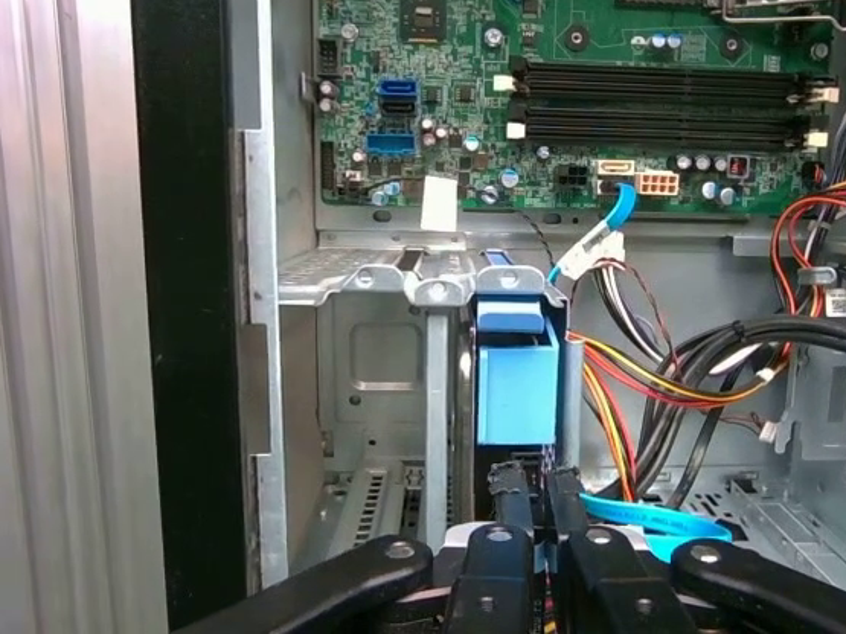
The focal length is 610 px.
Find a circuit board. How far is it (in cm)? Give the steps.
Pixel: (432, 9)
Opposite edges: (319, 58), (828, 58)
Apparent size = 828 - 319 = 509 px
Actual size ~ 24.5 cm
Distance from the camera = focal length * actual size / apparent size = 610 * 24.5 / 509 = 29.4 cm
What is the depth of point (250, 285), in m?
0.141
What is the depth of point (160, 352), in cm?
13.5
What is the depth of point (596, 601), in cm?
9.3
